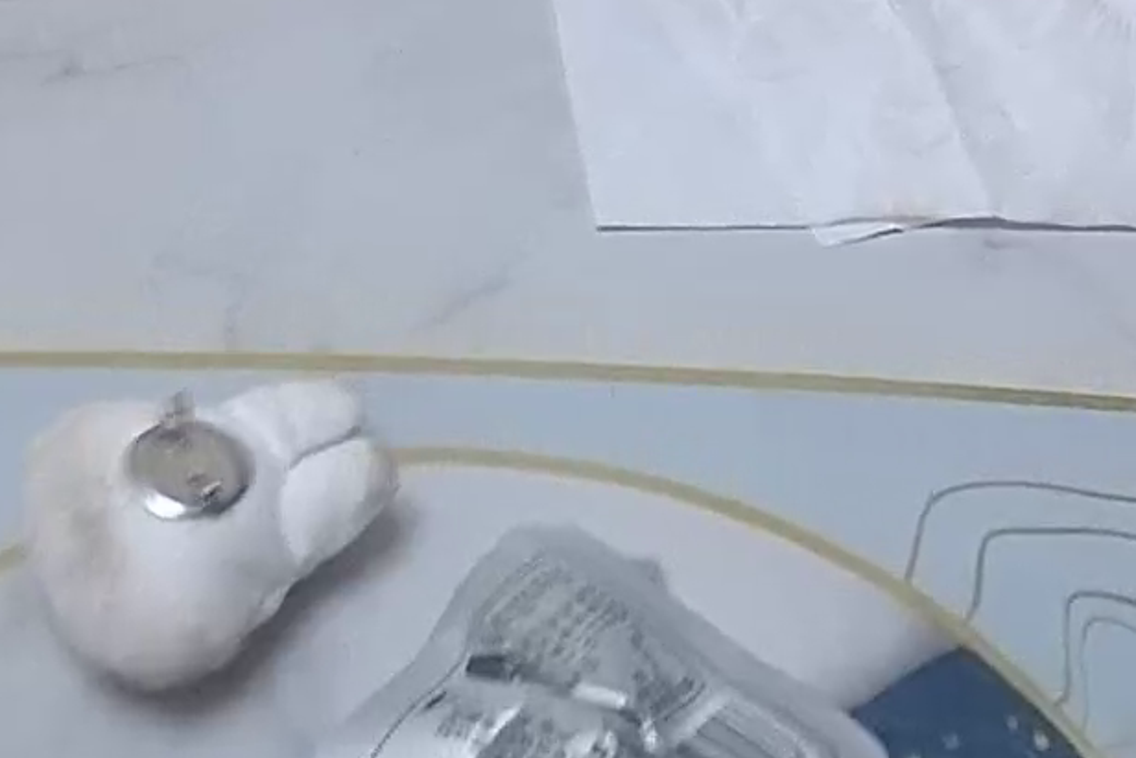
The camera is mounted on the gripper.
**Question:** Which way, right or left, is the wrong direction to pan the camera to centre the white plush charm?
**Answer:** right

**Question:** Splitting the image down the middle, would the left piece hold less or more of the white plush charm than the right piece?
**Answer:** more

